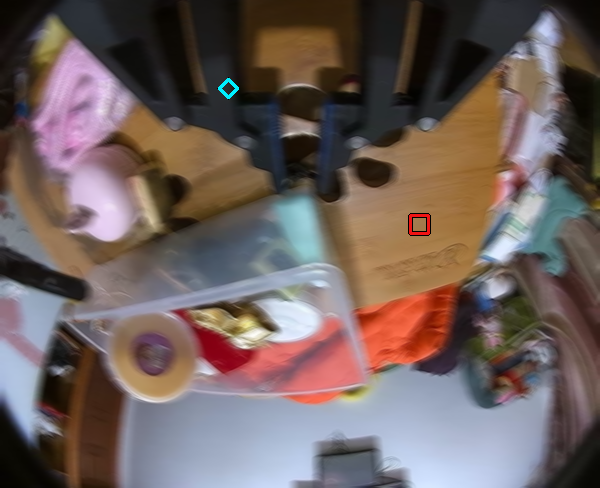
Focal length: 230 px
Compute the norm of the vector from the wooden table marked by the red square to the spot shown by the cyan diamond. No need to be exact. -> 6 inches
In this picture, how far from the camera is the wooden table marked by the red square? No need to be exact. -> 6 inches
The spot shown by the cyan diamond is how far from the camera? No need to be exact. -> 2 inches
